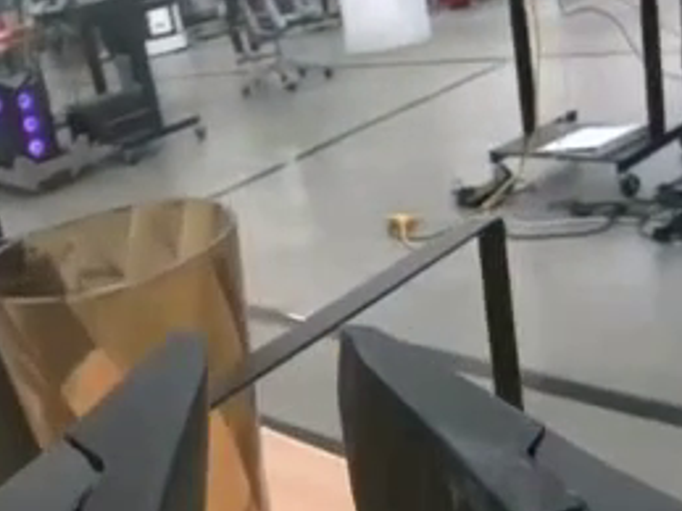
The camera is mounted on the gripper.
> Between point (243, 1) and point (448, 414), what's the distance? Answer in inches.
212 inches.
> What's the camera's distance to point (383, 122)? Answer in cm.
474 centimetres.
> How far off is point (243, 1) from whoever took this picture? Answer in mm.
5194 millimetres.
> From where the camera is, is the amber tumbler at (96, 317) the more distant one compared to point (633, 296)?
No.
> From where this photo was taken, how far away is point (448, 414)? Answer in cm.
8 centimetres.
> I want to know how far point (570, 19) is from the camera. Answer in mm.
4092 millimetres.
